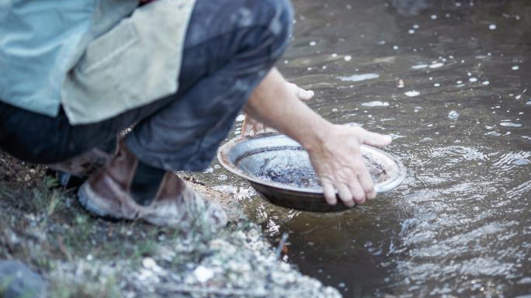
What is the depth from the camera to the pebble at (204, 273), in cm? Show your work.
Edge pixels: (193, 273), (214, 273)
True size parallel to the image plane ≈ 8.7 cm
Size in the image = 214 − 193 = 21 px
Focal length ≈ 690 px
Distance from the camera = focal length × true size ÷ size in the image = 690 × 8.7 ÷ 21 = 285.9 cm
